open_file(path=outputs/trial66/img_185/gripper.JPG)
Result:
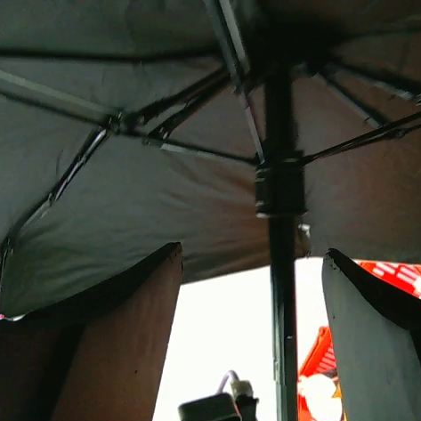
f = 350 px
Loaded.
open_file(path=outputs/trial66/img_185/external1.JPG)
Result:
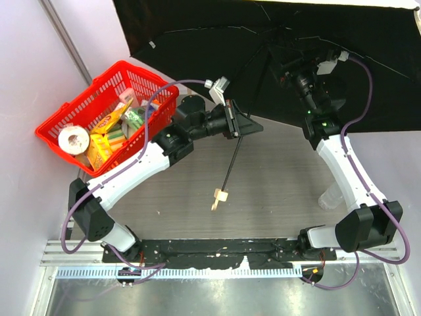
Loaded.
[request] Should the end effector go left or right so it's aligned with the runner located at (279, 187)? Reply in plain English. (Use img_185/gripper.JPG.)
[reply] Easy: right.
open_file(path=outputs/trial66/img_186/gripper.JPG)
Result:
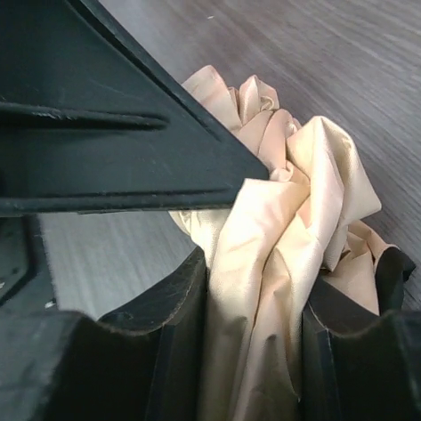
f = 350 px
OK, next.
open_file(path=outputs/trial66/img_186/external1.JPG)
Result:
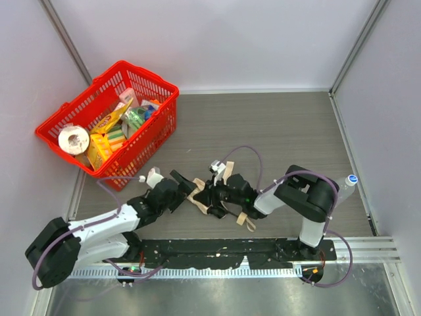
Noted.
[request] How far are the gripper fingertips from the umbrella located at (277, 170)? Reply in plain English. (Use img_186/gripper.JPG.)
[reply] 5.0 cm, roughly.
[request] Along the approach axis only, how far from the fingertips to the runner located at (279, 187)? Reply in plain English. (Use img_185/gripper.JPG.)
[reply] Approximately 3.2 cm.
